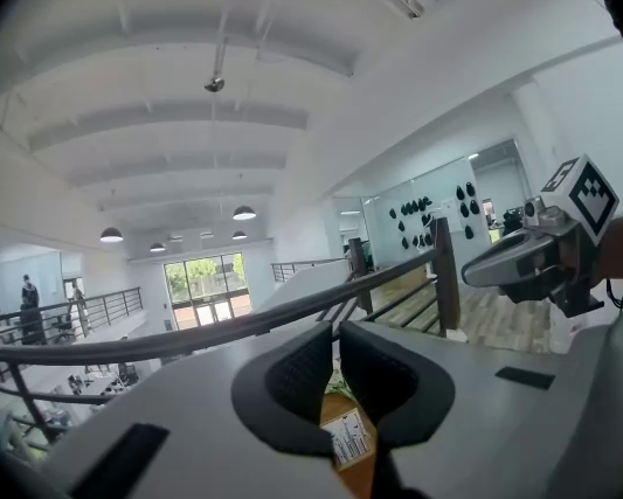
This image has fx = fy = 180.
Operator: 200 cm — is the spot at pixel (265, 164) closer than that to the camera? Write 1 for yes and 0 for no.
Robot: 0
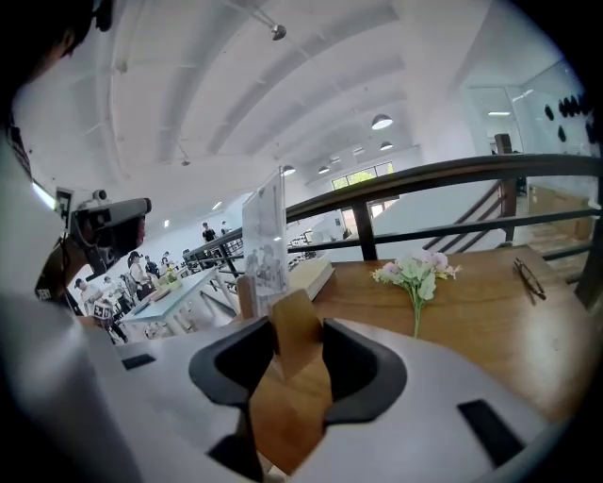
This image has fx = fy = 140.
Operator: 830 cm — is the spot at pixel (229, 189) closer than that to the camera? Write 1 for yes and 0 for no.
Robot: 1
